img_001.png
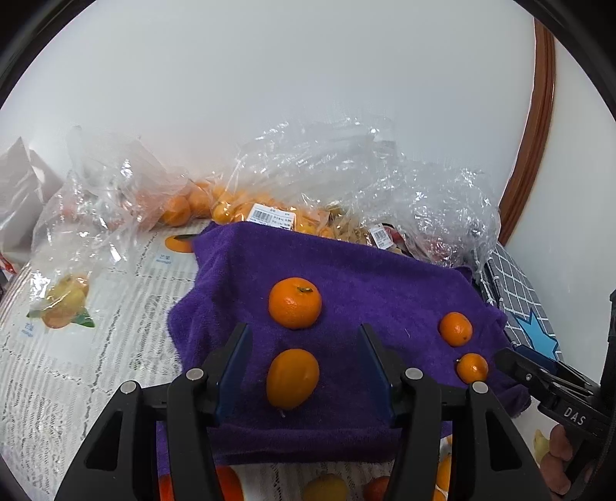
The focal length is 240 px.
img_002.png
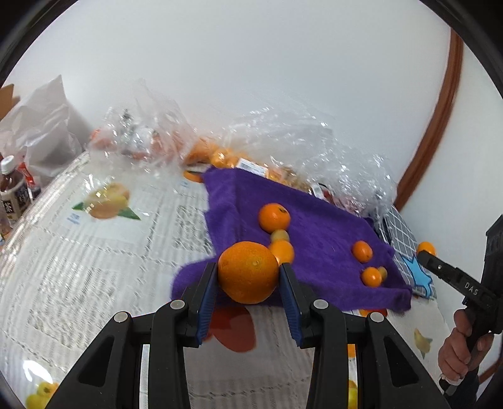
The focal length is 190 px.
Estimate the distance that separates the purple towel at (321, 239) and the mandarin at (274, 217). ~11.5 cm
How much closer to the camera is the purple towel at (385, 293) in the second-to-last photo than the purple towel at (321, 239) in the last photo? 4.2 cm
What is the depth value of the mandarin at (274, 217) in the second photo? ~24.9 cm
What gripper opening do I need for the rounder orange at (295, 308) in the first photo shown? ~4.2 cm
